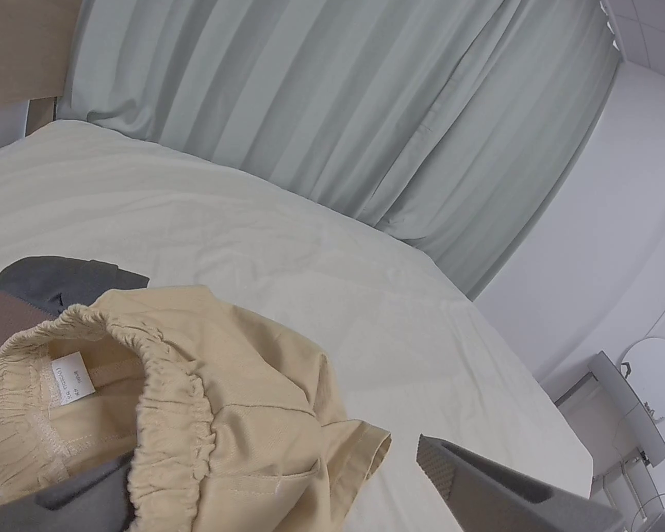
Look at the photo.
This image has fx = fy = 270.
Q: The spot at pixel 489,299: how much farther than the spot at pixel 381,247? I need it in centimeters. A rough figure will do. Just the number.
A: 90
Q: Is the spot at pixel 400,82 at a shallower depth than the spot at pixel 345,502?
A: No.
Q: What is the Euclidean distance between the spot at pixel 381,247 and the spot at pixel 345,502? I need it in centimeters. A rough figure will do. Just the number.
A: 104
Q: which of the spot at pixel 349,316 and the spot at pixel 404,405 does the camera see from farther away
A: spot at pixel 349,316
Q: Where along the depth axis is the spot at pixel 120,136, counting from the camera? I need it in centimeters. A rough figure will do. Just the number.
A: 69
